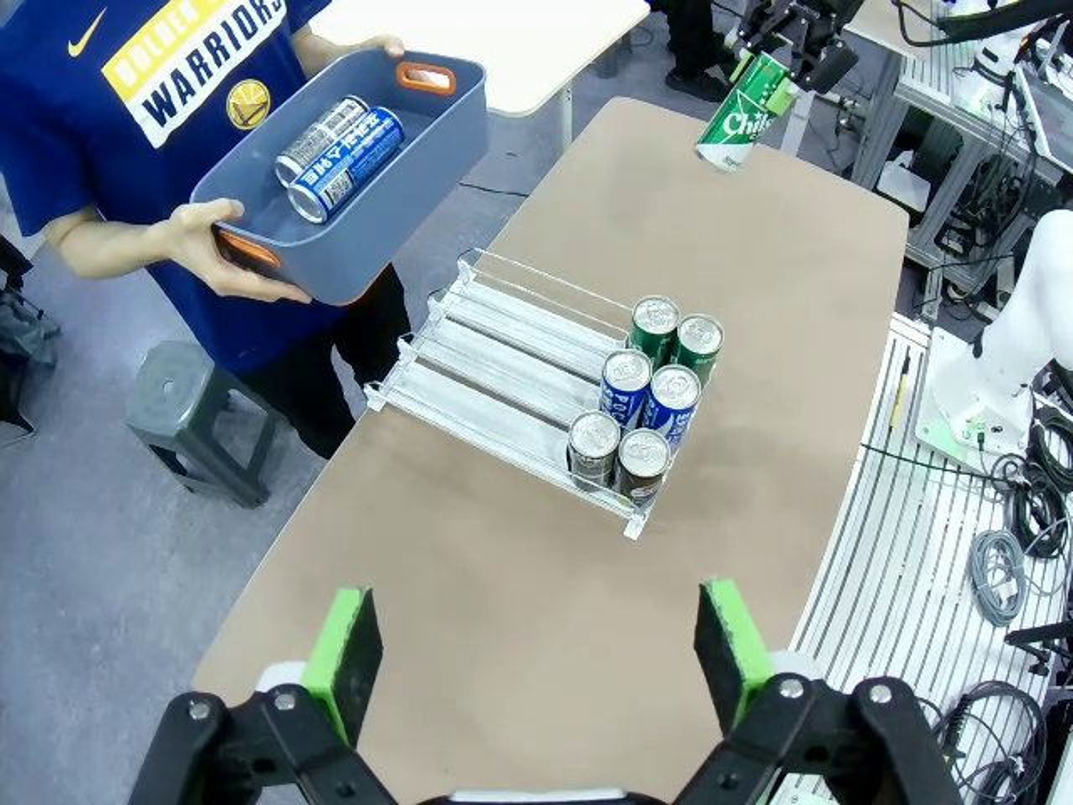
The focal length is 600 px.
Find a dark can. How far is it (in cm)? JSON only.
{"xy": [642, 451], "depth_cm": 59.2}
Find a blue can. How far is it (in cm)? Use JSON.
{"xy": [374, 135], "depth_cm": 56.0}
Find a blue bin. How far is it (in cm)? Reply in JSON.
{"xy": [332, 260], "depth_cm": 50.1}
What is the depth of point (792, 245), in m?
0.865
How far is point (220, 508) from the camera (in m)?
1.622
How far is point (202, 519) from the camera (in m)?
1.607
